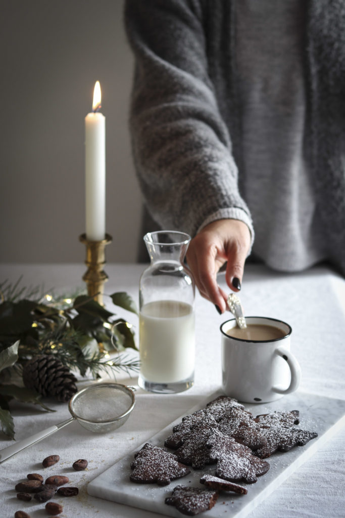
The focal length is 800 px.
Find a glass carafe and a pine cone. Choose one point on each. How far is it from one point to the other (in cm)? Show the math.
Glass carafe: pixel (166, 316), depth ≈ 90.8 cm
Pine cone: pixel (49, 378), depth ≈ 88.2 cm
Offset in the image plane ≈ 14.4 cm
Depth offset = 90.8 − 88.2 = 2.6 cm
Total distance = √(offset in the image plane² + depth offset²) = √(14.4² + 2.6²) = 14.6 cm
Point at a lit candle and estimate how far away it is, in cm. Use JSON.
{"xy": [95, 169], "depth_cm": 96.9}
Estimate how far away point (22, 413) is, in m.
0.876
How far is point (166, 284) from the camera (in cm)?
91.4
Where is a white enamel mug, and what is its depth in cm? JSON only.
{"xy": [258, 364], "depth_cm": 86.5}
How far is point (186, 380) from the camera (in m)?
0.926
